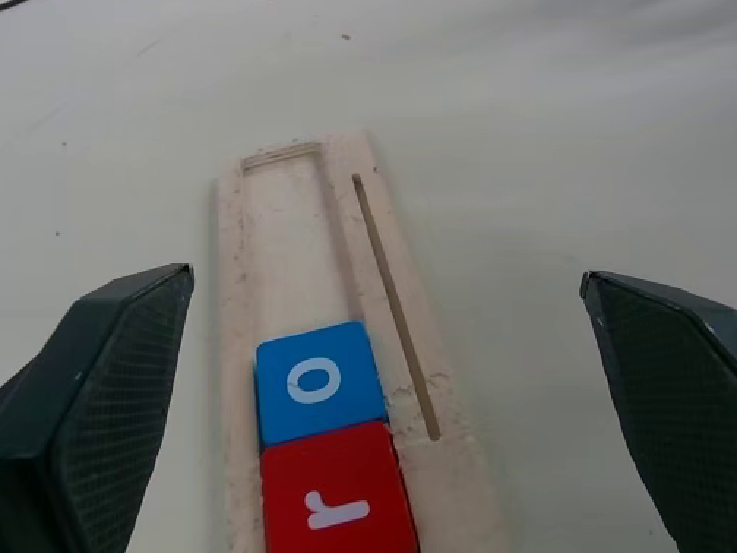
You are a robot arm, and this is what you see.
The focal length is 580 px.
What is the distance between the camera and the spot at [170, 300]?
~0.092 metres.
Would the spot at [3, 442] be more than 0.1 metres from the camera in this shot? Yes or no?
No.
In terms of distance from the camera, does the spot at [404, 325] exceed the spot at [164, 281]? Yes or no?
Yes.
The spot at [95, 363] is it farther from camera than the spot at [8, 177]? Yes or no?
No.
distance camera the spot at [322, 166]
~0.219 metres.
